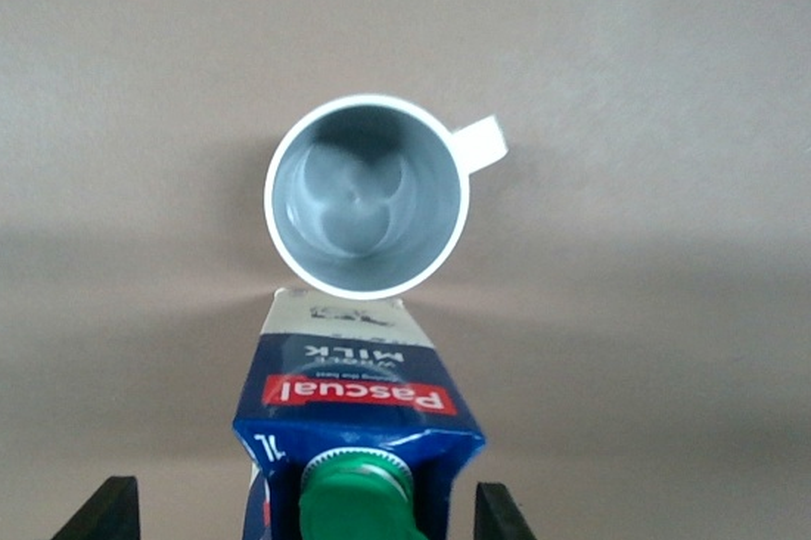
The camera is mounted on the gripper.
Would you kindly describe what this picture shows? A white mug and a blue and white Pascual whole milk carton with a green cap are seen from above on a plain brownish surface, with two dark gripper fingers at the bottom edge.
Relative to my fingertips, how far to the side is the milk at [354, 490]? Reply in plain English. 1.3 centimeters to the right to line up with the milk at [354, 490].
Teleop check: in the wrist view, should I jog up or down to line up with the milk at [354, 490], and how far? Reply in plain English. The milk at [354, 490] is 1.6 centimeters up.
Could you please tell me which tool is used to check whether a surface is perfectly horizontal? A spirit level
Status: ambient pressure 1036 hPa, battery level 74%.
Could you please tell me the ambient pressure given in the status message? 1036 hPa
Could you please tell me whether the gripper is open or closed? The gripper is open, with its two fingers spread apart.
